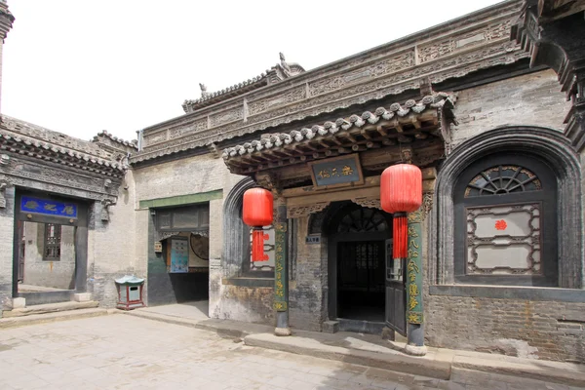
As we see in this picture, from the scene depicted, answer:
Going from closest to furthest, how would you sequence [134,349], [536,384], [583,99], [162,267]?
[583,99]
[536,384]
[134,349]
[162,267]

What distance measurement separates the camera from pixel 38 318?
28.9 feet

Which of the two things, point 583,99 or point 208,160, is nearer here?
point 583,99

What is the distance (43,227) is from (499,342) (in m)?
16.9

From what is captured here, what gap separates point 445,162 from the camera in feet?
20.3

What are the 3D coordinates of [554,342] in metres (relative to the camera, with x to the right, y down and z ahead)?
(3.69, 2.08, 5.18)

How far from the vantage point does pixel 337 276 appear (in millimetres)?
7941

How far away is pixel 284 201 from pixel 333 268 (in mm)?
1890

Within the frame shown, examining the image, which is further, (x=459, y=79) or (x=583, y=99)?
(x=459, y=79)

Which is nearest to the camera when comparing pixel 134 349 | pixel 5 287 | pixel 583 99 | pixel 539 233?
pixel 583 99

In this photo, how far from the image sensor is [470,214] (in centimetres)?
610

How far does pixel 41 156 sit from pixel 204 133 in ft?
13.4

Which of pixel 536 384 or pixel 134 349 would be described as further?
pixel 134 349

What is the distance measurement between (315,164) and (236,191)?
10.9ft

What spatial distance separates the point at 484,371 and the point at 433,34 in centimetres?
562

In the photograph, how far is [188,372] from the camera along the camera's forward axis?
533cm

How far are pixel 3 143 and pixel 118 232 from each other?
3.65 meters

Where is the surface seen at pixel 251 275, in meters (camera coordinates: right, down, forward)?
(-0.99, 1.92, 8.76)

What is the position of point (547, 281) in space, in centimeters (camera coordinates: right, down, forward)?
(376, 127, 542)

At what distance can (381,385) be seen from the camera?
4758 millimetres

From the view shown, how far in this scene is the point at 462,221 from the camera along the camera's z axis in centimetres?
613

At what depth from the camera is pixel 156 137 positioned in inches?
436

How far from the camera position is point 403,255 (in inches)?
204
